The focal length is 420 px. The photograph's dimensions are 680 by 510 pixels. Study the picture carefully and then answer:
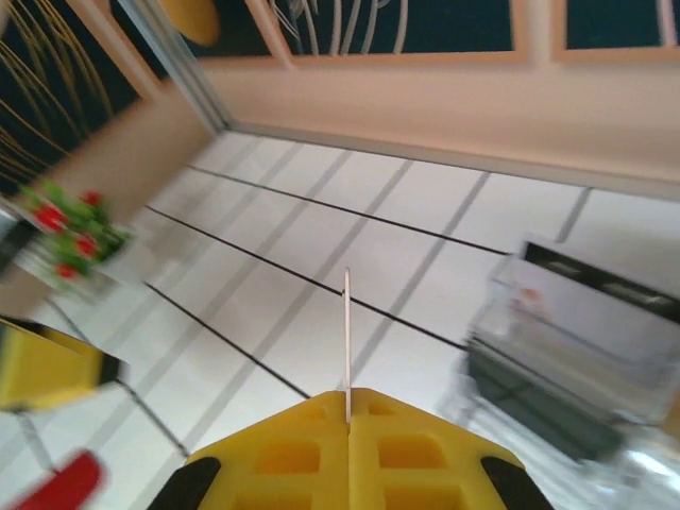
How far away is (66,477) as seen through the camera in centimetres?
39.1

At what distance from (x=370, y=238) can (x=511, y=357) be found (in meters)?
0.239

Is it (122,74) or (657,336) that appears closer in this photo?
(657,336)

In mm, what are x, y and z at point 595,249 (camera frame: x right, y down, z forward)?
(214, -9, 349)

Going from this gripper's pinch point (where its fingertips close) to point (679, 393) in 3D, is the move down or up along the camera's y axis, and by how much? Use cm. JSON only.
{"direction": "down", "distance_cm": 2.6}

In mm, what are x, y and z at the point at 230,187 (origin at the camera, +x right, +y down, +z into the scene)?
(-166, -109, 634)

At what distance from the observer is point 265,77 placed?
64.0 cm

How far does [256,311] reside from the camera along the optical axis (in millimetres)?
450

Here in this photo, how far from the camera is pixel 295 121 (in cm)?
67.7

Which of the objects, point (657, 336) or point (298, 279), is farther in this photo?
point (298, 279)

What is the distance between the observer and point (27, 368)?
192mm

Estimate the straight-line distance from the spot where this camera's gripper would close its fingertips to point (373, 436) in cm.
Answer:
2.5

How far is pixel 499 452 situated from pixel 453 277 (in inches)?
13.03

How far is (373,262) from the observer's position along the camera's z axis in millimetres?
432

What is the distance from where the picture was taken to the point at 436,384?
0.328 meters

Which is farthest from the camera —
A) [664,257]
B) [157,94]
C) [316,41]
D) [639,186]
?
[157,94]

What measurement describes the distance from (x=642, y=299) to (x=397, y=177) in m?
0.330

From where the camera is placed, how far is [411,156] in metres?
0.516

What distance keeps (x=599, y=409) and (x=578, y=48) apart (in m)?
0.293

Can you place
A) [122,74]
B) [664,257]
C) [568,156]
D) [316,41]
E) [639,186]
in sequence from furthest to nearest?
[122,74] > [316,41] > [568,156] > [639,186] > [664,257]

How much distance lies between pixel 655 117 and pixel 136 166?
738 mm

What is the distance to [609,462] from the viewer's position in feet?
0.709

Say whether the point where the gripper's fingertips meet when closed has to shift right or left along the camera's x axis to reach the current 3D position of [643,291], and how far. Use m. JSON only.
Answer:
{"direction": "right", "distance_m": 0.147}

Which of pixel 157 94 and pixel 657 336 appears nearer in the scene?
pixel 657 336

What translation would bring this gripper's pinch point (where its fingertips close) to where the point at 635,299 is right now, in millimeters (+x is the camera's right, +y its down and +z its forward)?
(145, -15, 114)

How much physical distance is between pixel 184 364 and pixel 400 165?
1.105 feet

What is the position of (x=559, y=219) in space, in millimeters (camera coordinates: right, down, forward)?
(200, -37, 380)
